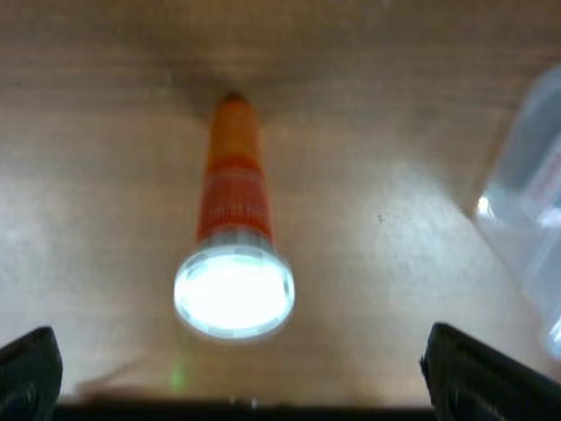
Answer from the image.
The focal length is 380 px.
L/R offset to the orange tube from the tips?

4 mm left

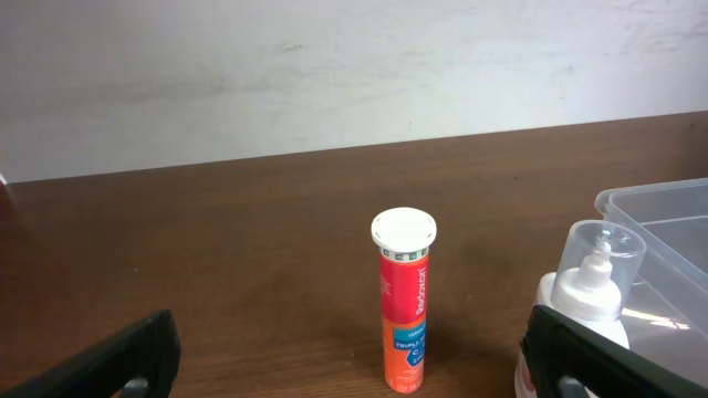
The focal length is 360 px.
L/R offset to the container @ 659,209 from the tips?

228 mm right

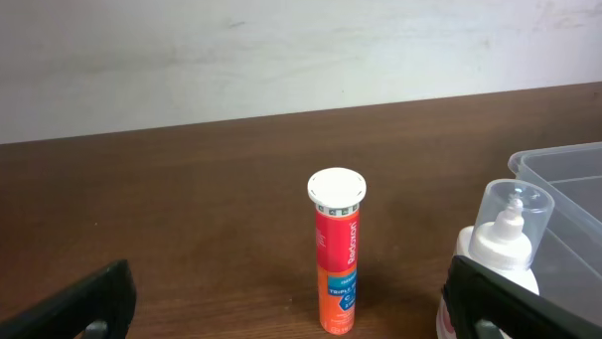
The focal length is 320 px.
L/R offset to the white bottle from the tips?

120 mm right

